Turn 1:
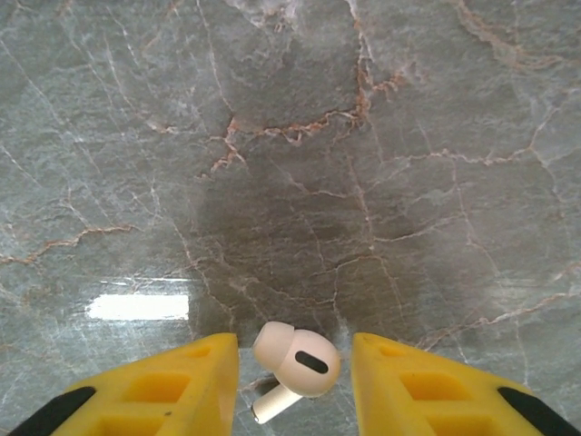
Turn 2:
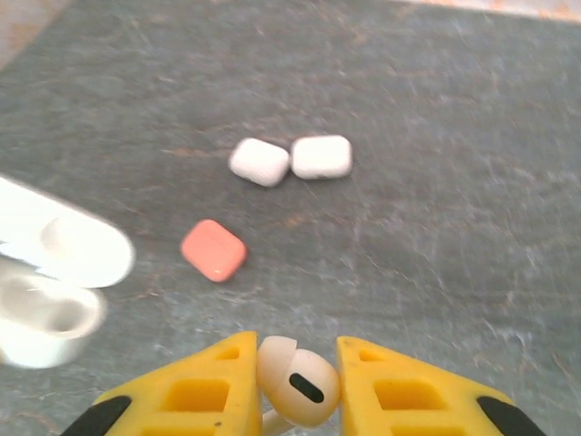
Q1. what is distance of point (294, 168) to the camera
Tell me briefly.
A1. 38.8 cm or so.

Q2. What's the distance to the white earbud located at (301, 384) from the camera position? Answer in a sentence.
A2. It's about 8.2 cm away.

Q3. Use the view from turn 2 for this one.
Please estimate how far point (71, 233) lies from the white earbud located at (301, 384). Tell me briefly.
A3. approx 9.1 cm

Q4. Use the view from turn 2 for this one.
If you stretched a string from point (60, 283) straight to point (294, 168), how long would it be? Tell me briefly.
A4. Best guess: 28.1 cm.

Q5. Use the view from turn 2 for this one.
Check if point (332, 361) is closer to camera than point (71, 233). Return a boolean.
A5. False

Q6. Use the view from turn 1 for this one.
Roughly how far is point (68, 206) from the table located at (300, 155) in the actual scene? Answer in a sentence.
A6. My estimate is 5.9 cm.

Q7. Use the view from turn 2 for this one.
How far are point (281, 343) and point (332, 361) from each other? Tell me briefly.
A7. Around 24.1 cm.

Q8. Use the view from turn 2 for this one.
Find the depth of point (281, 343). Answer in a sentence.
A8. It's about 9.0 cm away.

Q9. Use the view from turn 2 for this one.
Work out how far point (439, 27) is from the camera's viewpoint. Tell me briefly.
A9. 45.9 cm, roughly.

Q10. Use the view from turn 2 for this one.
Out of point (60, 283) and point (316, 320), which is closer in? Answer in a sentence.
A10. I'd say point (60, 283).

